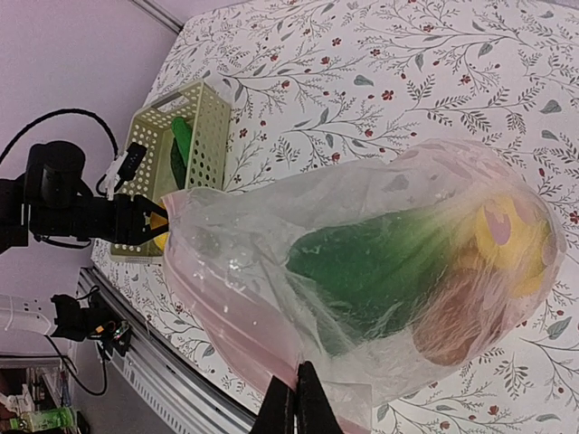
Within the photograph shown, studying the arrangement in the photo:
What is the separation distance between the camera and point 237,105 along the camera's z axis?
50.7 centimetres

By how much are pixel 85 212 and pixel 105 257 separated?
375 mm

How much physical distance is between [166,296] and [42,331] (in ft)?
0.877

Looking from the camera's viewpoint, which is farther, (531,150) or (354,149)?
(354,149)

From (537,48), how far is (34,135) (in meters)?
0.952

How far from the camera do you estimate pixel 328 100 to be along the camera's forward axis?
16.41 inches

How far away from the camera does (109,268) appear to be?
620 millimetres

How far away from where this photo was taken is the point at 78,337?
0.483 metres

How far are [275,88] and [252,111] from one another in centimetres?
5.4

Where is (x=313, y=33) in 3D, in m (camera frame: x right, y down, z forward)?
(0.038, -0.308, 0.460)

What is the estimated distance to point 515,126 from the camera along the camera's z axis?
0.283 meters

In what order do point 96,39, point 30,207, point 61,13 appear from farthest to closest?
1. point 96,39
2. point 61,13
3. point 30,207

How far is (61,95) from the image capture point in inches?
21.78

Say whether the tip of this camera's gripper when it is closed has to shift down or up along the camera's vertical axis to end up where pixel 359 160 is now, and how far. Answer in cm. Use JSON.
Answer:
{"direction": "up", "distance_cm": 12.0}

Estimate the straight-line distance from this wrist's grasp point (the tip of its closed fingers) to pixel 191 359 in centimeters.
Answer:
43.0

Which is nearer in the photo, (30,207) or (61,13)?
(30,207)

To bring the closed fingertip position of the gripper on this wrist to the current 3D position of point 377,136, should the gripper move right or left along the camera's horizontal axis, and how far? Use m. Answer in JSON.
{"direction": "right", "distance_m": 0.108}

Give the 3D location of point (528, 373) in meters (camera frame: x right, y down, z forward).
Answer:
(0.249, 0.166, 0.227)

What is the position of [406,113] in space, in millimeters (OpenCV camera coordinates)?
(145, -128, 355)

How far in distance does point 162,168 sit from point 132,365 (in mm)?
408

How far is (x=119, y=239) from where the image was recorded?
1.156 feet

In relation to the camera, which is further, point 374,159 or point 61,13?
point 61,13

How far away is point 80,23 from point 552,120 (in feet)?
3.048

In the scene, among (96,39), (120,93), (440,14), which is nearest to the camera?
(440,14)

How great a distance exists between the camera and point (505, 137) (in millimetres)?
288

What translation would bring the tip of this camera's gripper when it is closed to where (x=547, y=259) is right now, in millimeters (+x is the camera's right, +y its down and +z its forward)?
(250, -10, 134)

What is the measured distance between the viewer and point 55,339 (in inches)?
25.96
